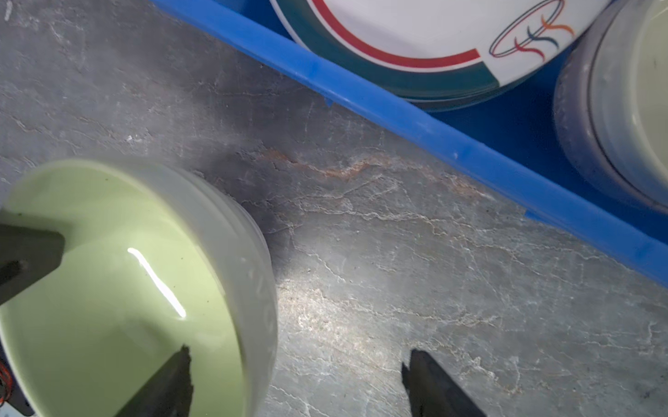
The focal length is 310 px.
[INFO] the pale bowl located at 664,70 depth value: 12 cm
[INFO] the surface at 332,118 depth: 23 cm
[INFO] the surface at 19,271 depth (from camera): 11 cm
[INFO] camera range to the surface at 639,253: 14 cm
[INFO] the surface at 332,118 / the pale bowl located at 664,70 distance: 16 cm
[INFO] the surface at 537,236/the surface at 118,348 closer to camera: the surface at 118,348
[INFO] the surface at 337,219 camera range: 24 cm
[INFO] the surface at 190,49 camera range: 23 cm
